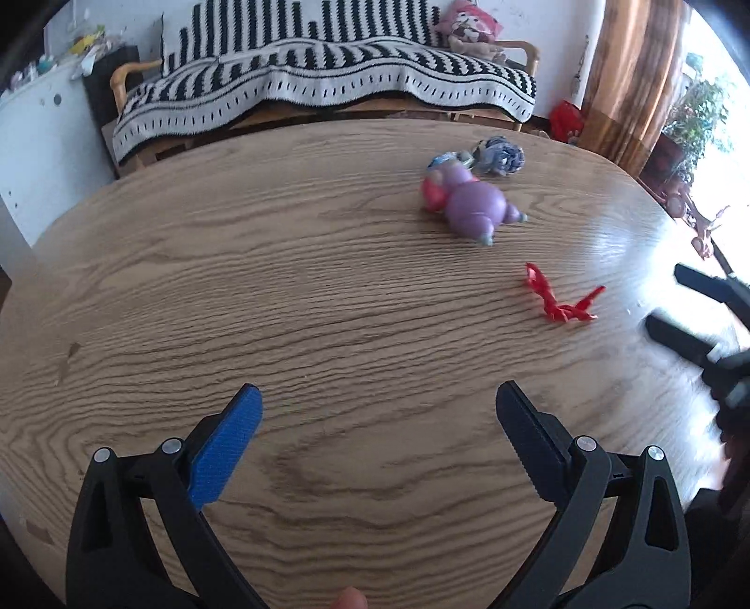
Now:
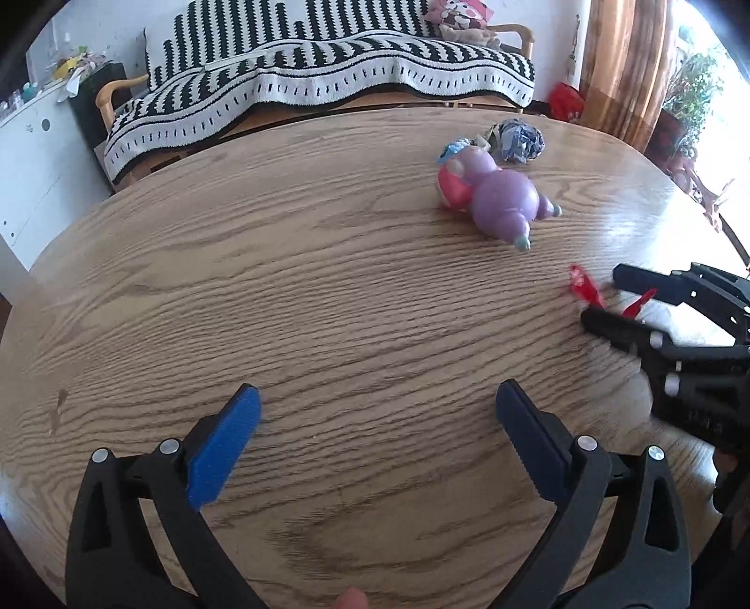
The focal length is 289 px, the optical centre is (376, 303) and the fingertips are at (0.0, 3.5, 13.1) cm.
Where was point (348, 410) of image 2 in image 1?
[333, 357]
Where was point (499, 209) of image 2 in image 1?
[467, 212]
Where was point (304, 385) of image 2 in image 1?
[300, 337]
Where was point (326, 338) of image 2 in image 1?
[320, 302]
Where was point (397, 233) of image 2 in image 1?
[384, 227]
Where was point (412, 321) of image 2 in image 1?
[389, 295]
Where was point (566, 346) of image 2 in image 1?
[519, 326]
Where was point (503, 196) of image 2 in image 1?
[472, 202]
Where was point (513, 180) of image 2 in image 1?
[482, 190]
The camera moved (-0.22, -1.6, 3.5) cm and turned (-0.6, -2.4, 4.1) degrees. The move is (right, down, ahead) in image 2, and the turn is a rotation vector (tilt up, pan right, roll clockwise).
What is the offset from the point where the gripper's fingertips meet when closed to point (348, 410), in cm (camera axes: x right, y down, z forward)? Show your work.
In image 1: (333, 357)
Lens distortion: small
Corrected for the turn = (333, 357) rotated by (0.6, 2.4, -4.1) degrees = (349, 356)
Disparity in y = 356 - 410 = -54 px
Pixels from centre = 356 - 303 = 53 px
Depth = (focal length × move down - pixels from centre × move ahead) / disparity = (289 × (-1.6) - 53 × 3.5) / (-54) = (-462.4 - 185.5) / (-54) = -647.9 / (-54) = 12.0 cm
Right of the camera ≈ -1.2 cm
Down from the camera ≈ 4.7 cm
From the fingertips = (right, down, depth) - fingertips = (-1.2, 4.7, 12.0) - (0.0, 3.5, 13.1) = (-1.2, 1.2, -1.1) cm
Would the fingertips close on that exact spot? yes
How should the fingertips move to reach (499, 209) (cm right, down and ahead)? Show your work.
In image 1: (467, 212)
Lens distortion: too large to triangulate
Estimated depth ≈ 13.9 cm
Right of the camera ≈ 6.6 cm
Down from the camera ≈ -5.1 cm
From the fingertips = (right, down, depth) - fingertips = (6.6, -5.1, 13.9) - (0.0, 3.5, 13.1) = (6.6, -8.6, 0.8) cm
Would the fingertips close on that exact spot? no
